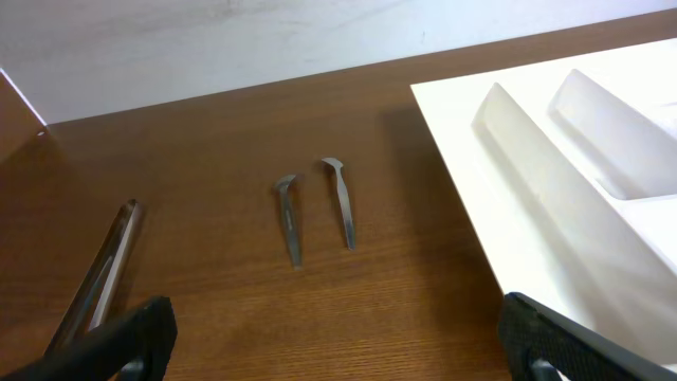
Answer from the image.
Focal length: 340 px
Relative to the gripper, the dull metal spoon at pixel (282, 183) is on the left.
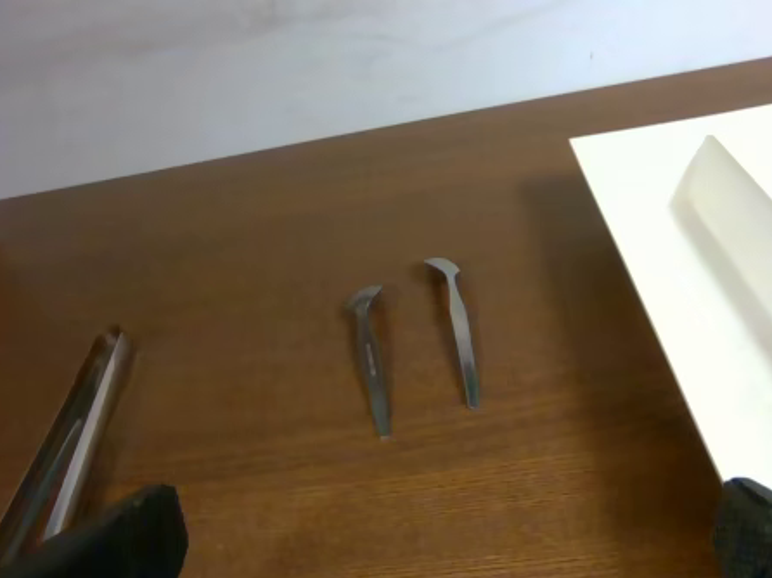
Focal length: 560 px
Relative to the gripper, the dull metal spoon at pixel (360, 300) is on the left.
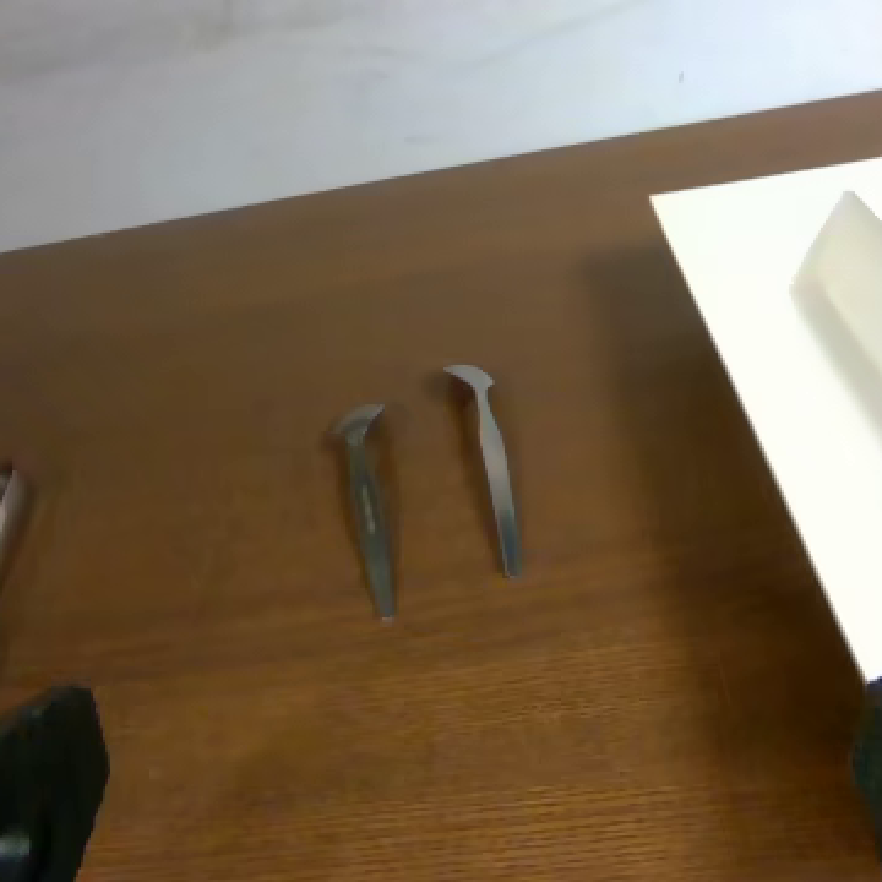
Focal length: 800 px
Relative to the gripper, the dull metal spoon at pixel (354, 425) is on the left.
